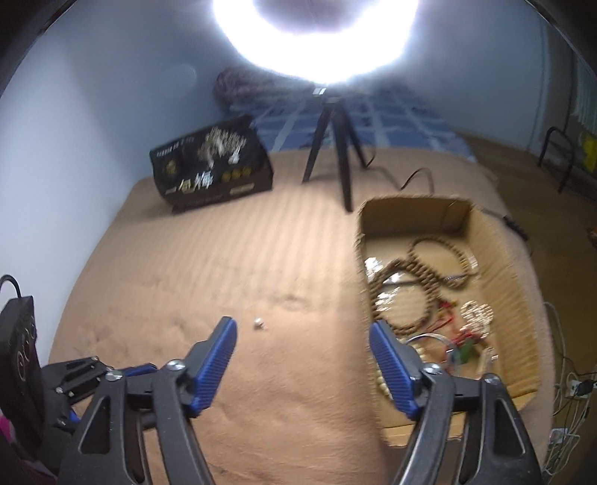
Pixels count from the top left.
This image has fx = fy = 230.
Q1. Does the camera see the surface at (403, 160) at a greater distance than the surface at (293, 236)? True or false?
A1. true

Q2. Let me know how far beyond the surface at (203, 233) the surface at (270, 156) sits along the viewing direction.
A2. about 13.1 cm

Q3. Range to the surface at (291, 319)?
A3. about 26.0 cm

